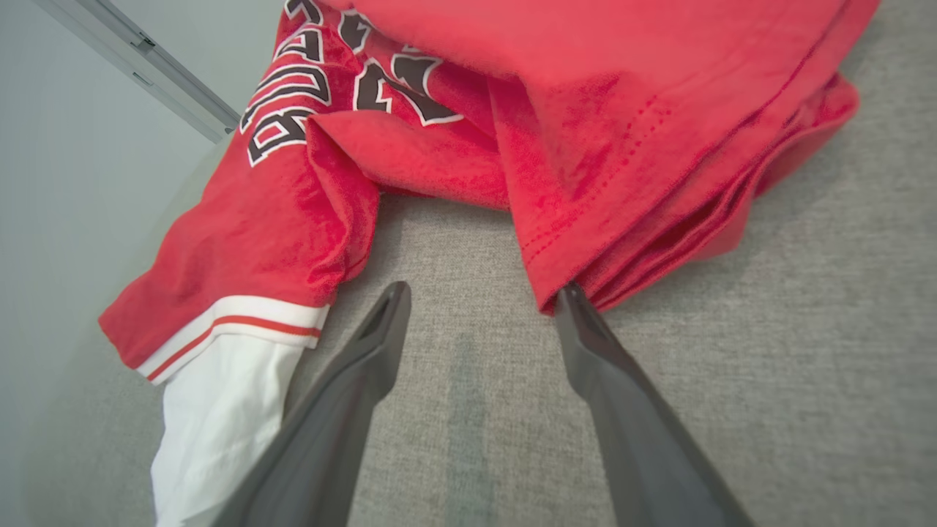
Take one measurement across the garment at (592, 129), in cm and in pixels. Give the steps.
Physical size ≈ 27.9 cm
Endpoints: (203, 194), (851, 87)
Apparent size = √((851 − 203)² + (194 − 87)²) = 657 px
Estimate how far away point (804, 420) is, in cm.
8.0
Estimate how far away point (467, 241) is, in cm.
15.2
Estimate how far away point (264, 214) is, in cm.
16.5
